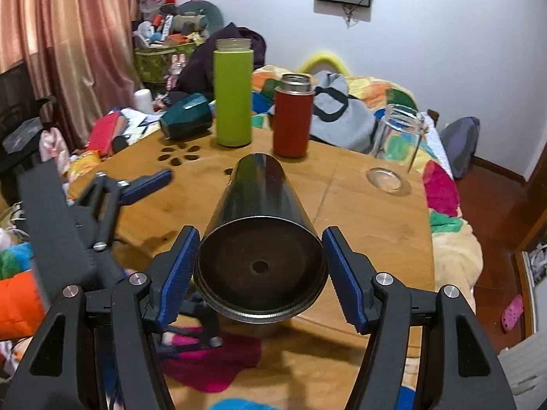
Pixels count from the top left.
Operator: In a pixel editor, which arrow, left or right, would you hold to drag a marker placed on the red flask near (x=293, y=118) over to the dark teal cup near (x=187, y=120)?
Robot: left
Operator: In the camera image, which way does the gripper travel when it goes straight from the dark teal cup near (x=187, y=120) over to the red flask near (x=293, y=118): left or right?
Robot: right
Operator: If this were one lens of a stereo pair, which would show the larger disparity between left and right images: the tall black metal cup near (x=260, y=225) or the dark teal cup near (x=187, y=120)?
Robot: the tall black metal cup
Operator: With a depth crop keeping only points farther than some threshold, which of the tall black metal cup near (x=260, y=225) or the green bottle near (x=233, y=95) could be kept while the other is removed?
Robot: the green bottle
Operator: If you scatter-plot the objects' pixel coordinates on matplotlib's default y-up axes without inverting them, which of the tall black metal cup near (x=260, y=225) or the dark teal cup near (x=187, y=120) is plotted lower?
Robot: the dark teal cup
